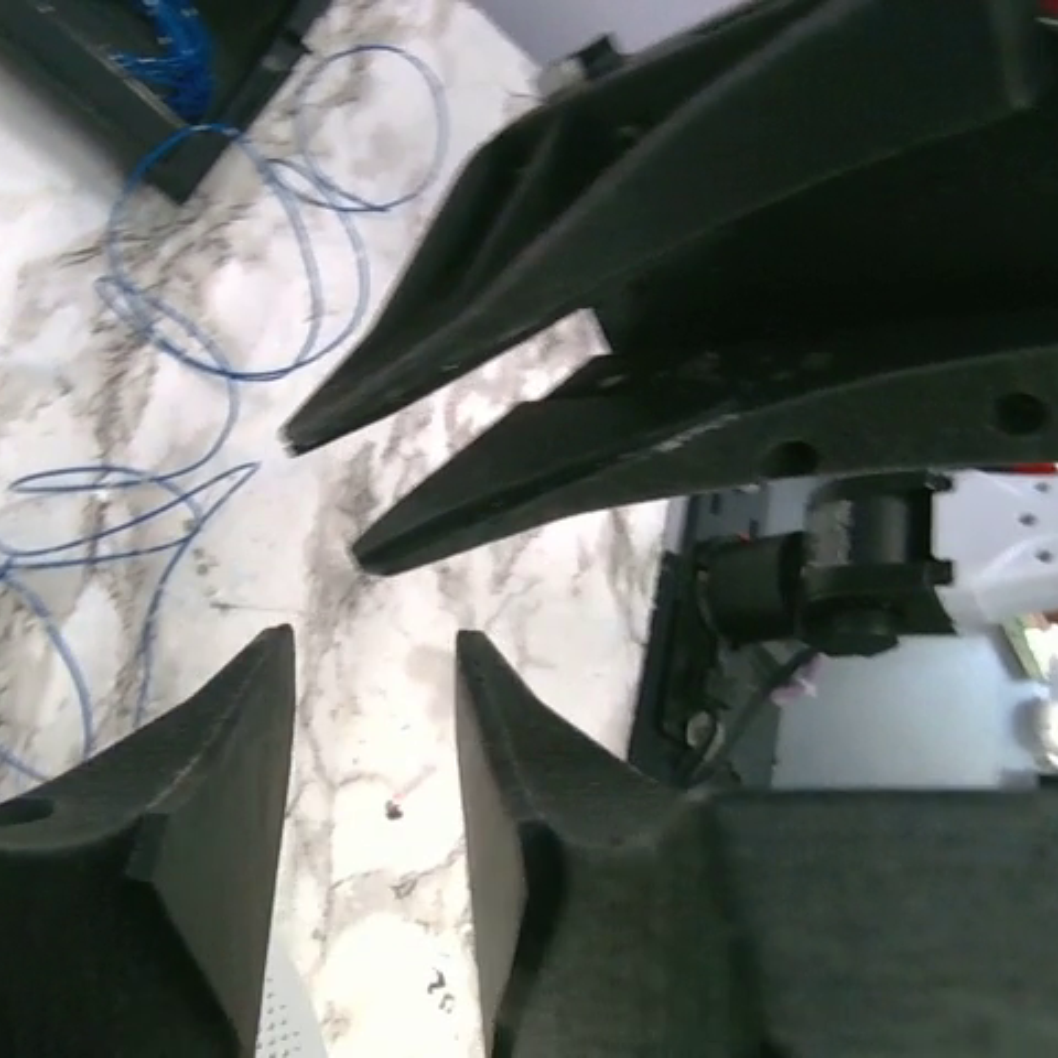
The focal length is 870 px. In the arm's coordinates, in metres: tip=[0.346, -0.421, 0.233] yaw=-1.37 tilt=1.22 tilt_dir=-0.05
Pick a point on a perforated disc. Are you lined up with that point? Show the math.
Perforated disc: pixel (285, 1015)
Spot straight below the gripper: (75, 718)
Error right in the image ~ 0.059 m
Error up in the image ~ -0.095 m
Image right, in the arm's axes = (cos(yaw), sin(yaw)) = (cos(-1.37), sin(-1.37)) = (0.199, -0.980)
Image up, in the arm's axes = (-sin(yaw), cos(yaw)) = (0.980, 0.199)
Move = error right * image right + error up * image up = 0.059 * (0.199, -0.980) + (-0.095) * (0.980, 0.199) = (-0.081, -0.077) m
Goal = tip + move = (0.346, -0.421) + (-0.081, -0.077) = (0.265, -0.498) m
Length of the move = sqrt((-0.081)**2 + (-0.077)**2) = 0.112 m
Lined up (within 0.02 m)? 0.112 >= 0.02, so no
